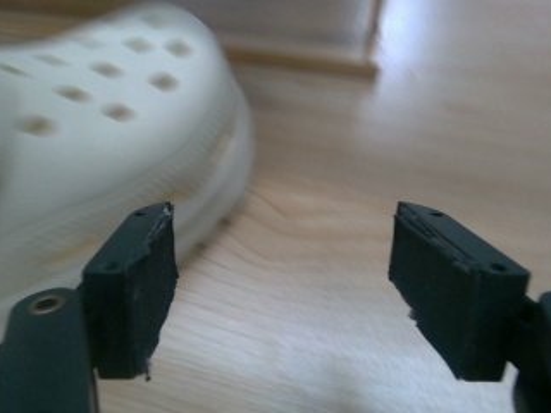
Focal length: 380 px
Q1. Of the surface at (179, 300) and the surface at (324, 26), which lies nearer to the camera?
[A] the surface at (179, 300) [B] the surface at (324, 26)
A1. A

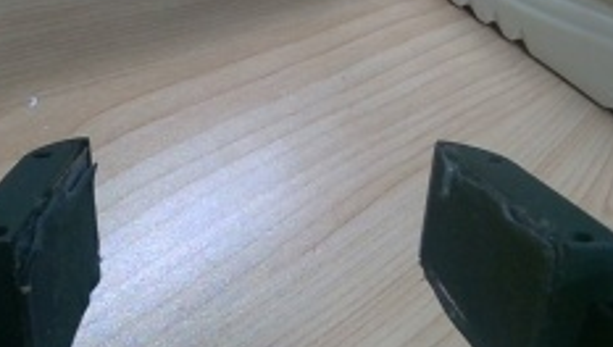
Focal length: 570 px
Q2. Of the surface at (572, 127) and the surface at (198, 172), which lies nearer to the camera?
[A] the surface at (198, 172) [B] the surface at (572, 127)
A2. A

